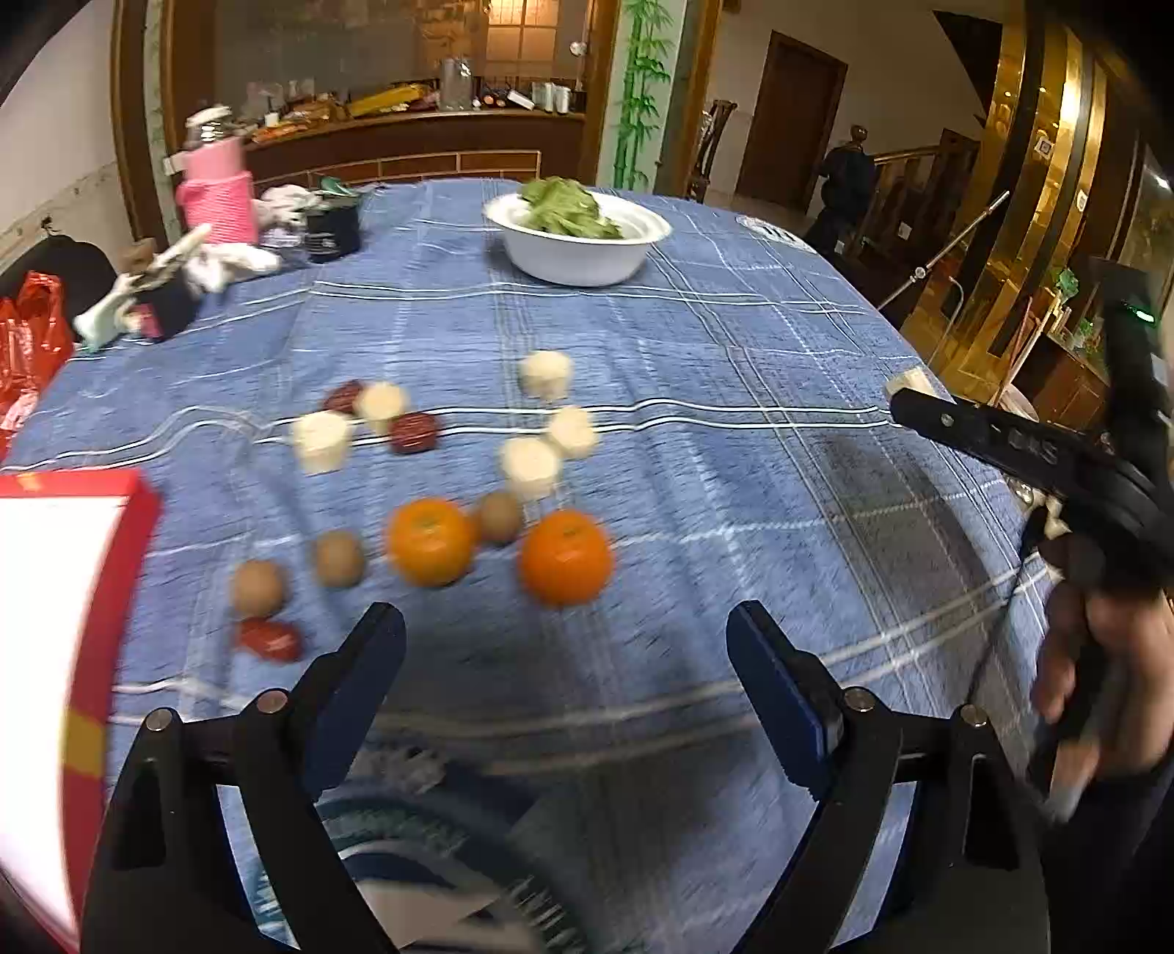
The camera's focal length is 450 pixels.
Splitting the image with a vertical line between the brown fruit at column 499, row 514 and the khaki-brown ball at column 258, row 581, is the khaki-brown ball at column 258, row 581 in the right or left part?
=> left
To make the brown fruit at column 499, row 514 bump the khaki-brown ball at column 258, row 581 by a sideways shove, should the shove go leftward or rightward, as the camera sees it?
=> leftward
